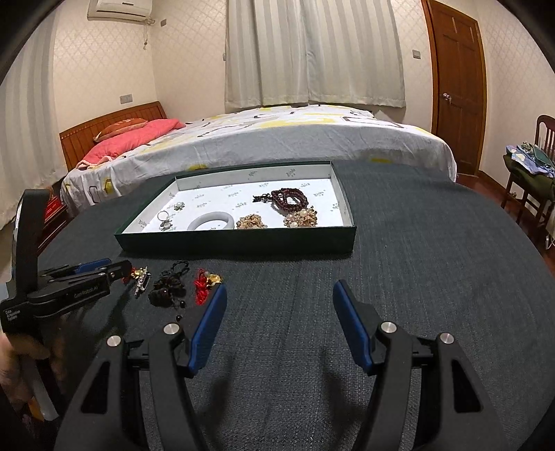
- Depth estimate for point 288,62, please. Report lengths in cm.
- Around 142.0 centimeters.
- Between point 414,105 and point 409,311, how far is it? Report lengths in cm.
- roughly 220.0 centimeters
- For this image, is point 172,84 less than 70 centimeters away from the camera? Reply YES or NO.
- NO
